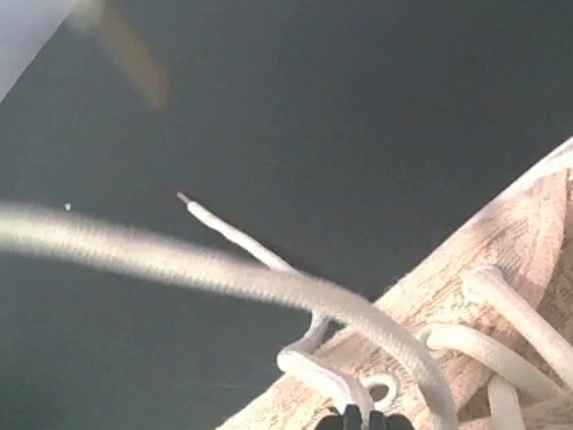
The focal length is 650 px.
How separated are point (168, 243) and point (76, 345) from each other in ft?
0.234

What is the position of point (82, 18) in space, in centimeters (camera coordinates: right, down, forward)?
(-17.3, -16.7, 56.7)

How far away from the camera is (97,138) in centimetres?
42.3

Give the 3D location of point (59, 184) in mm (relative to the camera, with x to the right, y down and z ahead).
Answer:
(-145, -19, 430)

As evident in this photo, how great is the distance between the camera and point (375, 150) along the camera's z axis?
0.800ft

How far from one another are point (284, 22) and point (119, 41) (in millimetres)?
190

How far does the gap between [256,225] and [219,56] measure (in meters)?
0.135

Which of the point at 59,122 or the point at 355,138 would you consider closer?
the point at 355,138

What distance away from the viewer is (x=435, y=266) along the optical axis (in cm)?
14.0

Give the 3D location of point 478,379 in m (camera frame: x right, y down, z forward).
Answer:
(0.037, 0.032, 0.120)

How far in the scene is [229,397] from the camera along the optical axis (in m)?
0.236

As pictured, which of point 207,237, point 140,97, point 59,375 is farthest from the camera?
point 140,97

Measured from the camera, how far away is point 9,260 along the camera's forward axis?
0.428 m

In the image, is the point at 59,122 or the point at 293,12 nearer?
the point at 293,12

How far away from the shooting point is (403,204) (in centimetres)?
22.1

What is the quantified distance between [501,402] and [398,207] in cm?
11.5

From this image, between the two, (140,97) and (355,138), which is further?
(140,97)

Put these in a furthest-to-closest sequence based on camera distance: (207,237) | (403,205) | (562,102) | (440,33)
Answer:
(207,237), (440,33), (403,205), (562,102)

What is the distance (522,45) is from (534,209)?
10.9 centimetres

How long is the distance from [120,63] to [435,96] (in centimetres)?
28.6

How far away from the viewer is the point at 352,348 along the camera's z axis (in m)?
0.141

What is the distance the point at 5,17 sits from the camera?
640 millimetres

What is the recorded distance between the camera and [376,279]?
0.214 metres
